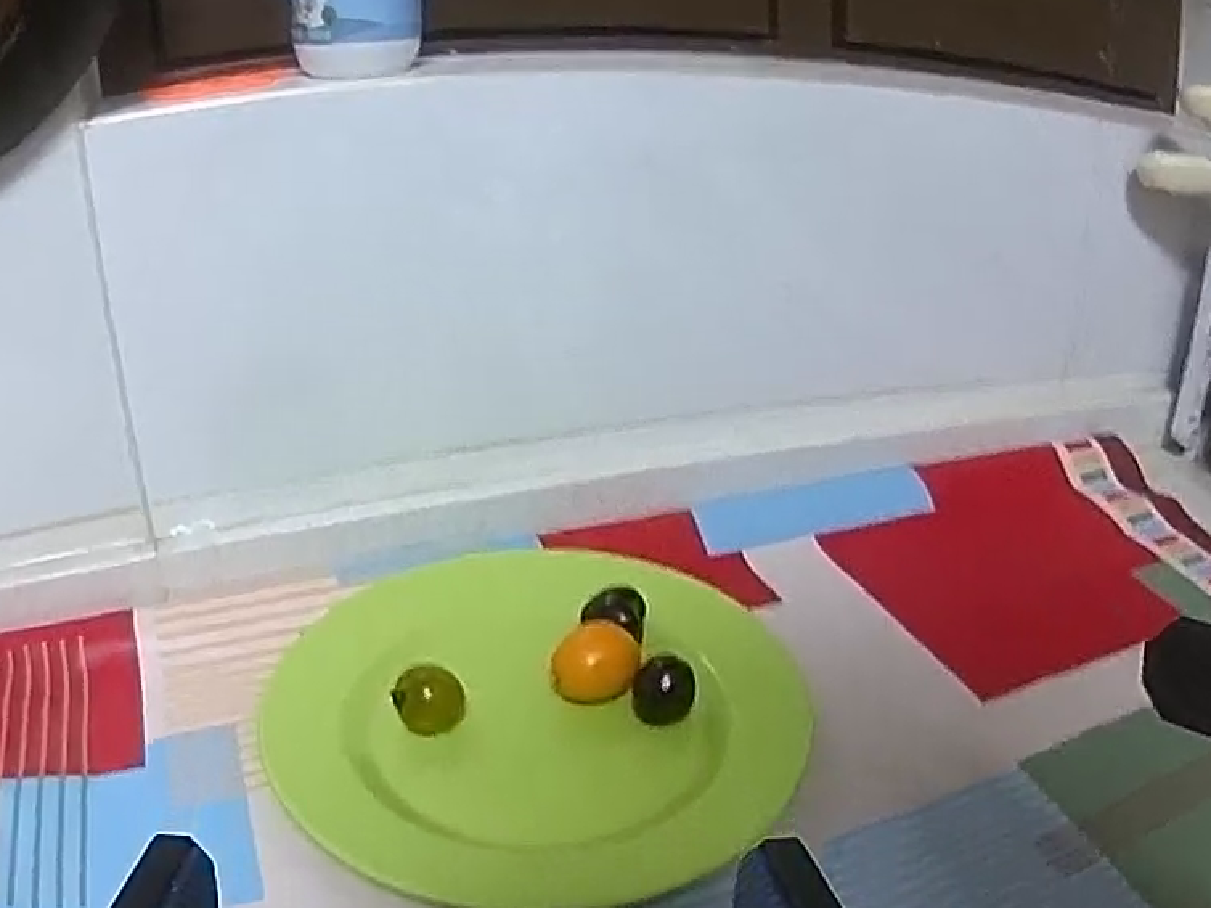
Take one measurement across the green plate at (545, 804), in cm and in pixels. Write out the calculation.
Actual span ≈ 21.4 cm
Opposite edges: (259, 733), (811, 733)
Span in the image = 811 - 259 = 552 px
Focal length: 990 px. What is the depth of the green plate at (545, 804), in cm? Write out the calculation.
Distance = focal length * actual span / span in the image = 990 * 21.4 / 552 = 38.4 cm
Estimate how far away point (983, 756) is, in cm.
36.9
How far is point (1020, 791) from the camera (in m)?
0.351
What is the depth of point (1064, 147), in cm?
48.3
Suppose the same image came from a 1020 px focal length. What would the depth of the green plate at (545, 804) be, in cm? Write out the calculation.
Distance = focal length * actual span / span in the image = 1020 * 21.4 / 552 = 39.5 cm
